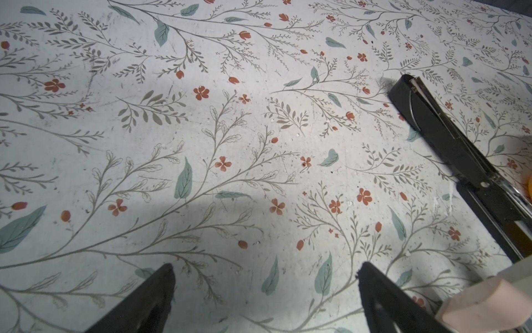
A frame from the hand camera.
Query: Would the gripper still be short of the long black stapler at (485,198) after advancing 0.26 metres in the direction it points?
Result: No
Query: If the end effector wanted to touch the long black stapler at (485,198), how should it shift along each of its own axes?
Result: It's 9.6 inches right, 1.3 inches down and 4.1 inches forward.
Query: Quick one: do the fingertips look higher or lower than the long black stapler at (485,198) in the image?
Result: In the image, the fingertips appear lower than the long black stapler at (485,198).
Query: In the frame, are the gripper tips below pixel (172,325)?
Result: No.
